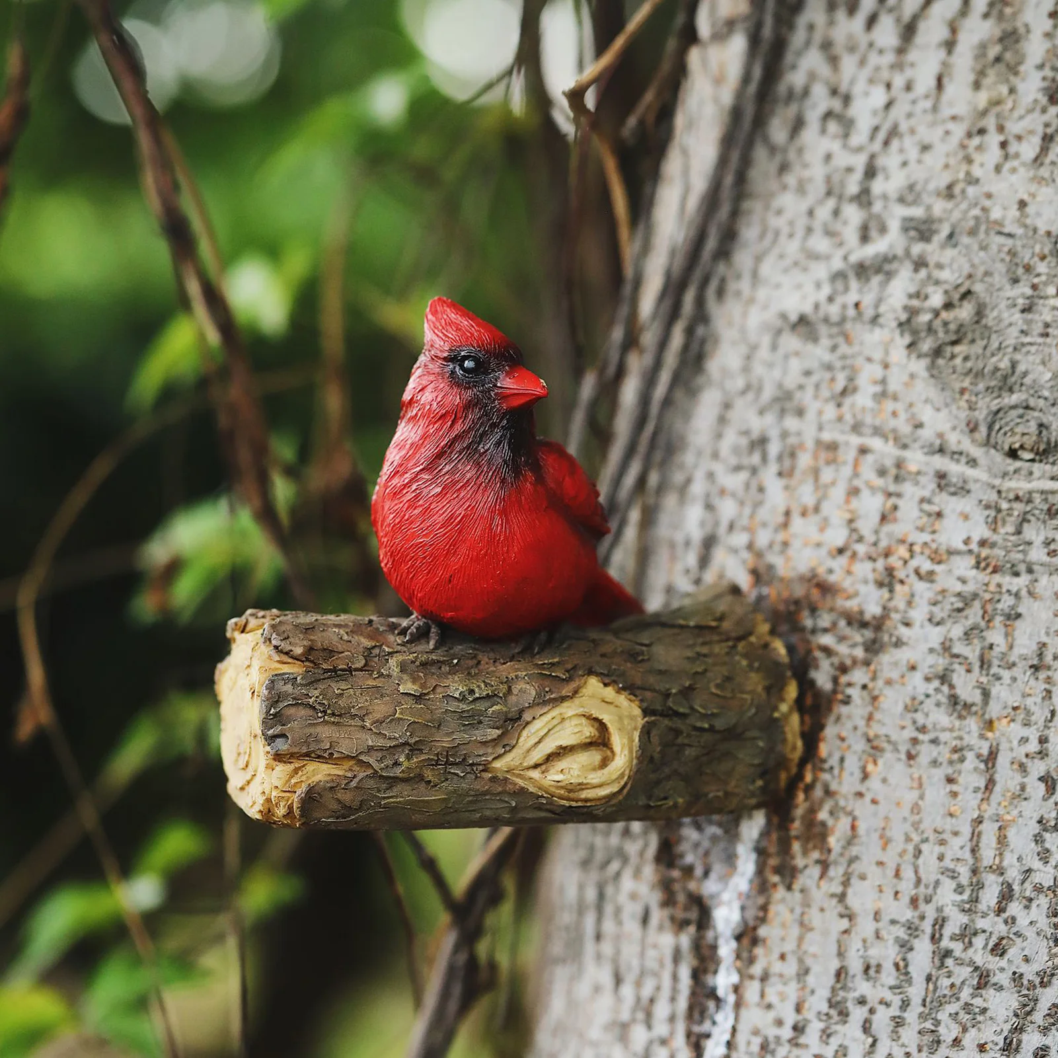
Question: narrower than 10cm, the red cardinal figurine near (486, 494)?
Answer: yep

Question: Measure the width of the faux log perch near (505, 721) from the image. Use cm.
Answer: 5.1cm

